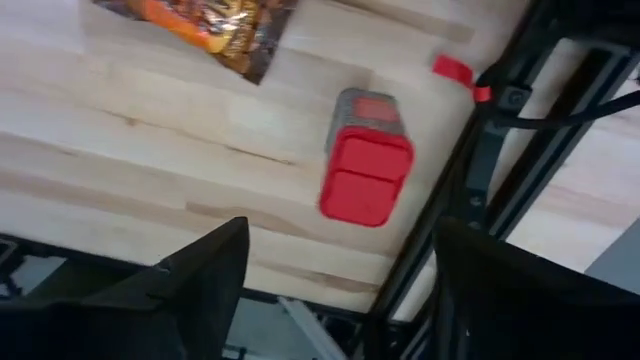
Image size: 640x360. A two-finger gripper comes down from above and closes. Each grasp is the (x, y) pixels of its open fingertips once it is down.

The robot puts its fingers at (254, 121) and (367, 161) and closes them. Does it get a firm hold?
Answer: No

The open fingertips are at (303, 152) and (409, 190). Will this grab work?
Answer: Yes

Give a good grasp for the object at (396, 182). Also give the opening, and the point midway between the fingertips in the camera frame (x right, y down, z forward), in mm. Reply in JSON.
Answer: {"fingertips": [[306, 142], [416, 177]], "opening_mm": 79, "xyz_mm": [30, -12, 219]}

